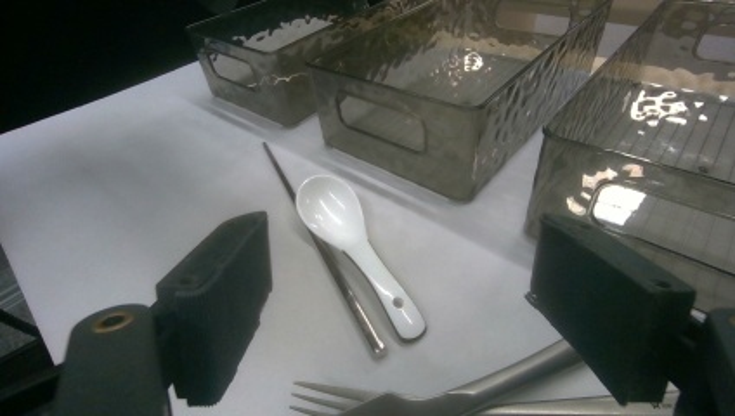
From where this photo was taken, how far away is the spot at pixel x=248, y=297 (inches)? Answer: 3.3
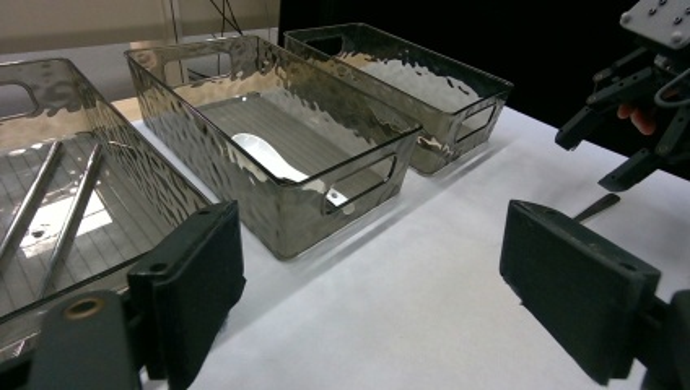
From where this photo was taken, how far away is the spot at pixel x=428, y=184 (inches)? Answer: 14.7
